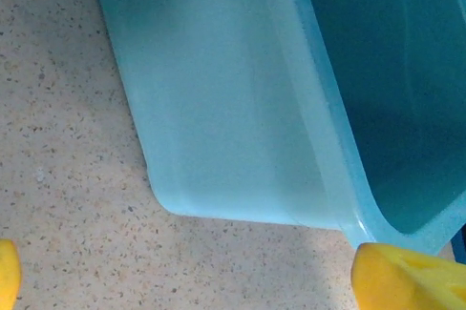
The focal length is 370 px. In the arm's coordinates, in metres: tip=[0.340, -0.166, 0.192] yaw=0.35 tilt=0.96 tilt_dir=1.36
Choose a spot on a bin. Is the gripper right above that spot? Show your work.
Bin: pixel (292, 35)
Going straight down, the gripper lands at: (13, 247)
Gap right in the image: about 0.052 m
Gap up in the image: about 0.082 m
Image right, in the arm's axes = (cos(yaw), sin(yaw)) = (cos(0.35), sin(0.35)) = (0.939, 0.343)
Image up, in the arm's axes = (-sin(yaw), cos(yaw)) = (-0.343, 0.939)
Move = gap right * image right + gap up * image up = 0.052 * (0.939, 0.343) + 0.082 * (-0.343, 0.939) = (0.021, 0.095) m
Goal = tip + move = (0.340, -0.166) + (0.021, 0.095) = (0.361, -0.071) m
Length of the move = sqrt(0.021^2 + 0.095^2) = 0.097 m
Lined up (within 0.02 m)? 0.097 >= 0.02, so no
